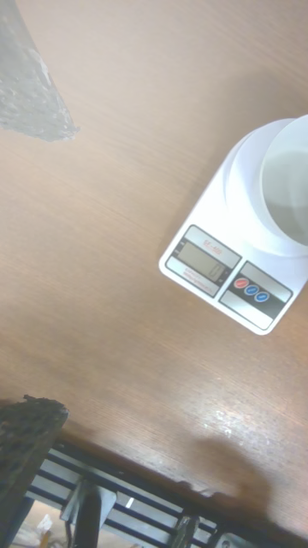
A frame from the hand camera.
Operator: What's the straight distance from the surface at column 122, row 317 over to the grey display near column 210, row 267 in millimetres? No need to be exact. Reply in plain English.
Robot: That's roughly 115 mm.
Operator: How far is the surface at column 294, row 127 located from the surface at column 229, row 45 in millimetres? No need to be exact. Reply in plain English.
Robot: They're about 155 mm apart.
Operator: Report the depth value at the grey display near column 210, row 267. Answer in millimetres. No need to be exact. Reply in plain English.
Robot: 307 mm from the camera.
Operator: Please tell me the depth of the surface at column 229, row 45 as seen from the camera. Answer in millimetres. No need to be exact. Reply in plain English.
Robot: Looks like 314 mm.
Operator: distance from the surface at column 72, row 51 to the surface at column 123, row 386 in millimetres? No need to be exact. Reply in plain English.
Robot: Just about 378 mm.
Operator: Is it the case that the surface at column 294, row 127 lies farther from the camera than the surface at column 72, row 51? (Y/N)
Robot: N
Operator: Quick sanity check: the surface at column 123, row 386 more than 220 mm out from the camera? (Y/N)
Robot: Y
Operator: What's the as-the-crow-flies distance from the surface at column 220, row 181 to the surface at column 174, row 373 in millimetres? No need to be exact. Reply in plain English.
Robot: Just about 224 mm.
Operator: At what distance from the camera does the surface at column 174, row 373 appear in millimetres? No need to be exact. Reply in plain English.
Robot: About 329 mm from the camera.
